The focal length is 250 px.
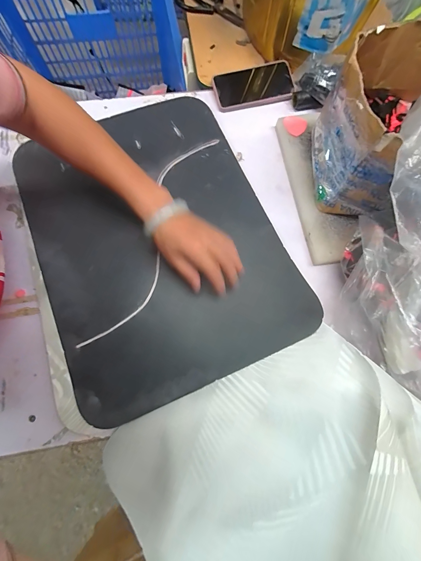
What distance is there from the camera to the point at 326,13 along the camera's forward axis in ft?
1.394

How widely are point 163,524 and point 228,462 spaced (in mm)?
106

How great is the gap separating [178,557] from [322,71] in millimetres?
774

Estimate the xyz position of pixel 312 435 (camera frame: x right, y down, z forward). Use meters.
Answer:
(0.128, 0.195, 0.315)

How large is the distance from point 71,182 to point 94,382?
0.343 metres

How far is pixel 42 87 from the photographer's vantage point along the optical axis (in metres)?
0.298

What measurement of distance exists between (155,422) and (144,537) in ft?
0.435

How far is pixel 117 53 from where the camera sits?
1085 mm

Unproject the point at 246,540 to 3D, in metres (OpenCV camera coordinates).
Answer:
(0.041, 0.299, 0.287)

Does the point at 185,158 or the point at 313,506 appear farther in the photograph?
the point at 185,158

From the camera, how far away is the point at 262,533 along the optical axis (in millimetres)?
287

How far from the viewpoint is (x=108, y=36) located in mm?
1016

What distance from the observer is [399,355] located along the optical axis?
1.060 feet

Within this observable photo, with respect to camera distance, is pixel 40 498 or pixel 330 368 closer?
pixel 330 368

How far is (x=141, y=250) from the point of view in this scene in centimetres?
41.7

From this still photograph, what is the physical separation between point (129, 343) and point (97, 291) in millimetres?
96

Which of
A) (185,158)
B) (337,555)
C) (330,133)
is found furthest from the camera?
(185,158)

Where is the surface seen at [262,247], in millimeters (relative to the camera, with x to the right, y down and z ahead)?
(88, -57, 428)

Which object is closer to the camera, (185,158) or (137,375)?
(137,375)

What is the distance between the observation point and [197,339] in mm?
373

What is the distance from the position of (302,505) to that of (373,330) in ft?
0.756

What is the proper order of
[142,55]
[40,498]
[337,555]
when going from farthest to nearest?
[142,55]
[40,498]
[337,555]

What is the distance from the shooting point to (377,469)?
26.5 cm
